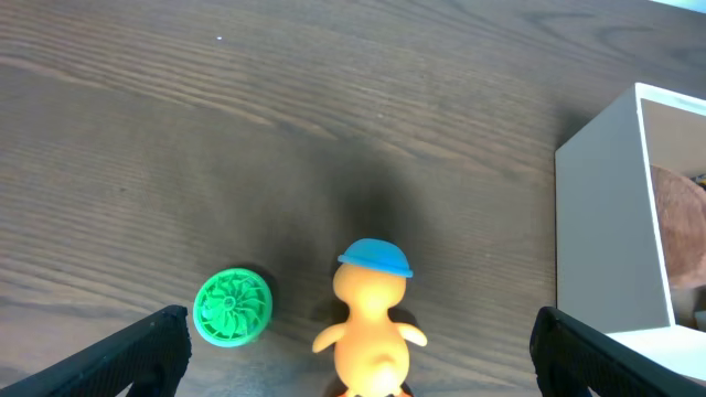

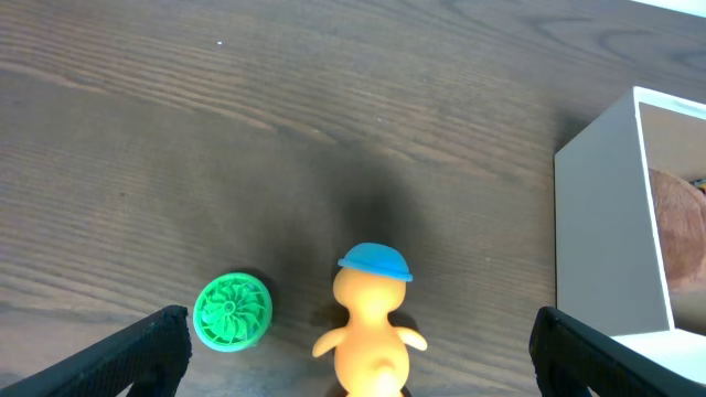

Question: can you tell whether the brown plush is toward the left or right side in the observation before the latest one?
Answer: right

